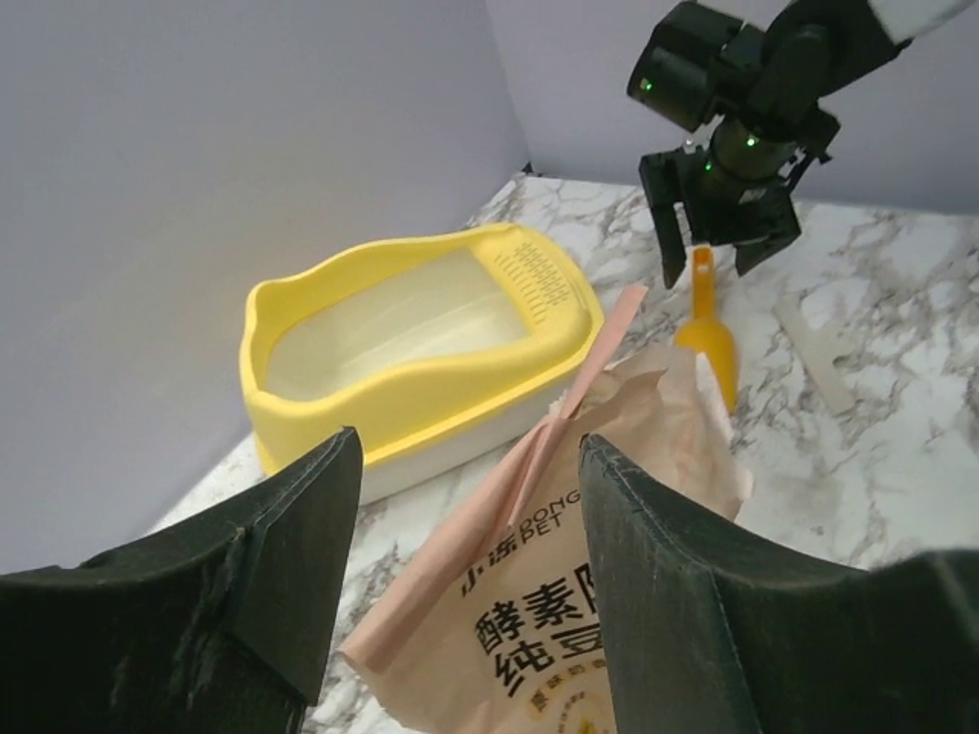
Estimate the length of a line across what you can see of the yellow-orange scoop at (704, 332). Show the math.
Physical size ≈ 5.0 cm
Endpoints: (674, 340), (726, 327)
Size in pixels = √((726 - 674)² + (340 - 327)²) = 54 px
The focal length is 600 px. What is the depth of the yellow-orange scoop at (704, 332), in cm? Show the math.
Distance from the camera = focal length × physical size / size in pixels = 600 × 5.0 / 54 = 55.6 cm
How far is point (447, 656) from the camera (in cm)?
25.2
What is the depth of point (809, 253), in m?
0.655
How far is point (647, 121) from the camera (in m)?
0.830
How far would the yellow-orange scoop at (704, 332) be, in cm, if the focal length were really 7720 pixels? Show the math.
Distance from the camera = focal length × physical size / size in pixels = 7720 × 5.0 / 54 = 714.8 cm
